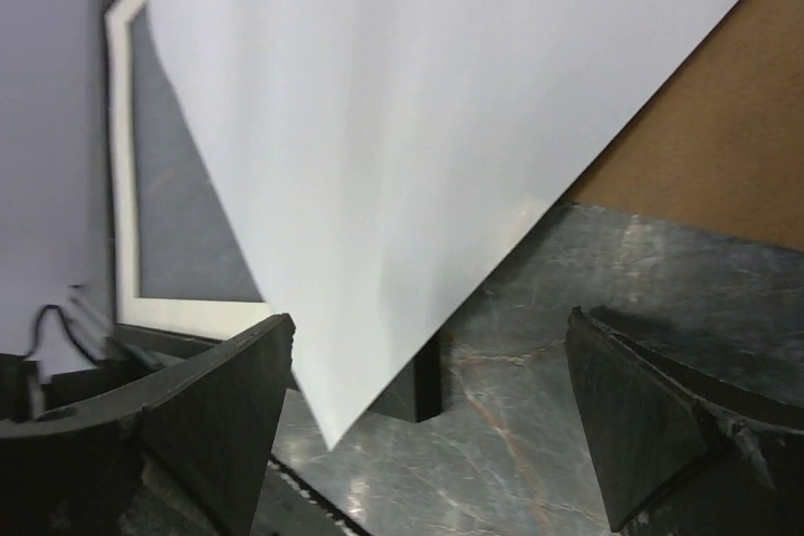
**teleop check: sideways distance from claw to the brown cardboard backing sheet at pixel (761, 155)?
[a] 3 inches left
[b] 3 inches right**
[b]

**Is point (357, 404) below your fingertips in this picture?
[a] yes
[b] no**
[a]

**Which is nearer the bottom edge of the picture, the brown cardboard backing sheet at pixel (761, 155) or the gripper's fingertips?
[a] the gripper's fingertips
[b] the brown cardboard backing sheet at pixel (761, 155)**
[a]

